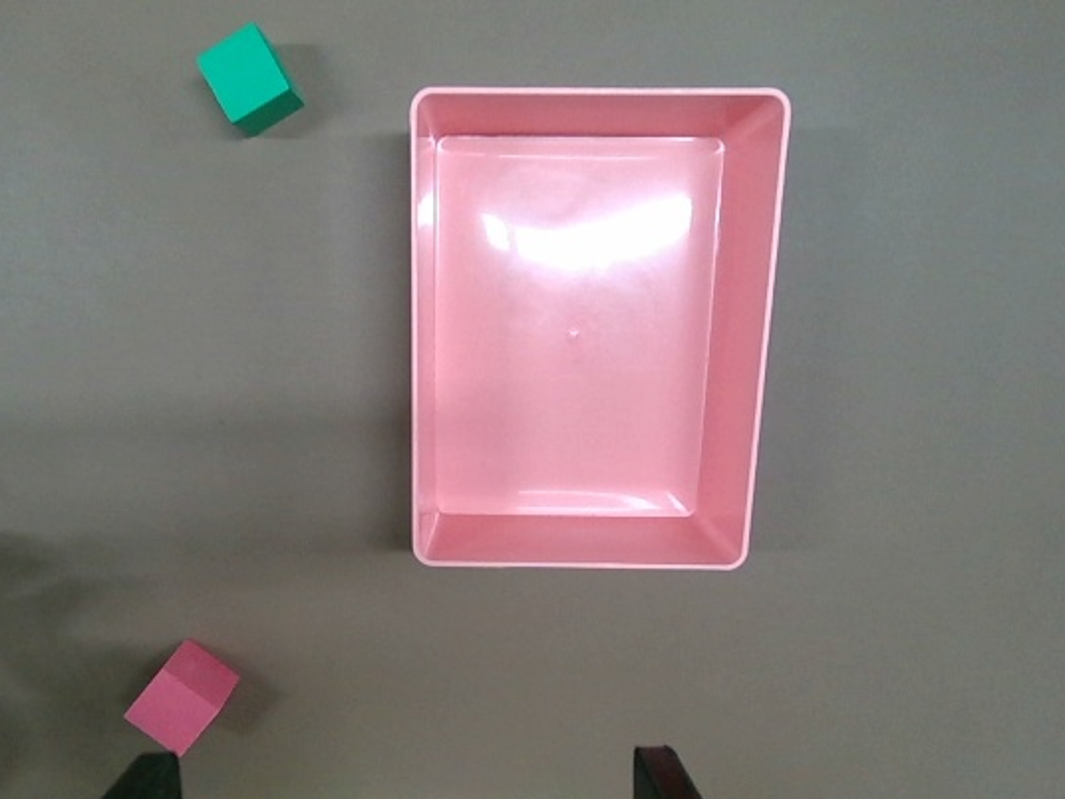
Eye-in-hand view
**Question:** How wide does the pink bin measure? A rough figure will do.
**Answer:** 253 millimeters

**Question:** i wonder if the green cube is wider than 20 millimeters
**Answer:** yes

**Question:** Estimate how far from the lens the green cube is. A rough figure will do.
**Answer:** 530 millimeters

